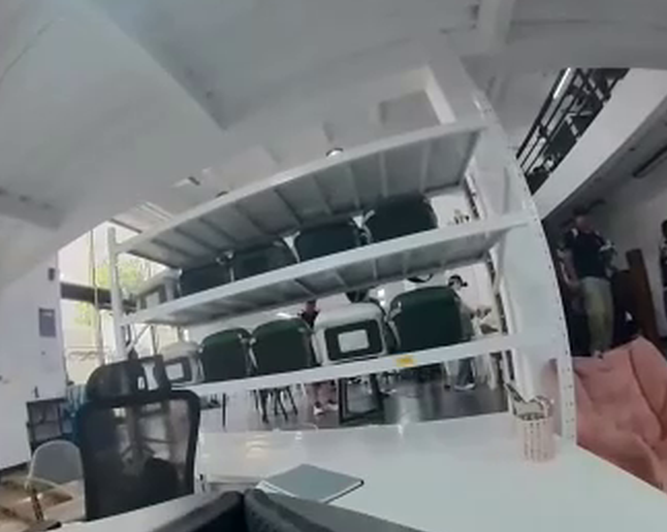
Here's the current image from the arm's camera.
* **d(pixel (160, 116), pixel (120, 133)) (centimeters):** 34.5
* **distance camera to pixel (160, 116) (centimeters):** 204.8
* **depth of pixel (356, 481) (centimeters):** 65.2
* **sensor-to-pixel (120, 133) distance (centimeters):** 202.5
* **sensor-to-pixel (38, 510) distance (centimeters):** 82.2
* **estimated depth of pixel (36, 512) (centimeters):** 81.3
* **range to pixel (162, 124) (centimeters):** 211.7
